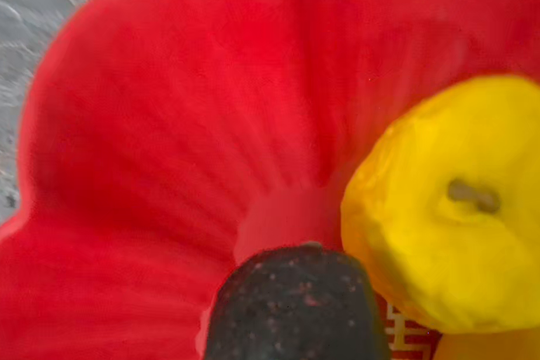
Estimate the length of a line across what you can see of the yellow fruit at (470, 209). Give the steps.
True size ~ 5.8 cm
Edges: (464, 82), (477, 332)
Apparent size = sqrt((477 - 464)**2 + (332 - 82)**2) = 250 px
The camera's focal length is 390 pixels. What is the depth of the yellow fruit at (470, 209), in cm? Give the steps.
Distance = focal length * true size / apparent size = 390 * 5.8 / 250 = 9.0 cm
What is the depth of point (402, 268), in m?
0.094
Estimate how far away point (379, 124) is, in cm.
14.4
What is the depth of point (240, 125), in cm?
13.2
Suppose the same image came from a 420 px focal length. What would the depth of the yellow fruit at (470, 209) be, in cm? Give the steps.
Distance = focal length * true size / apparent size = 420 * 5.8 / 250 = 9.7 cm
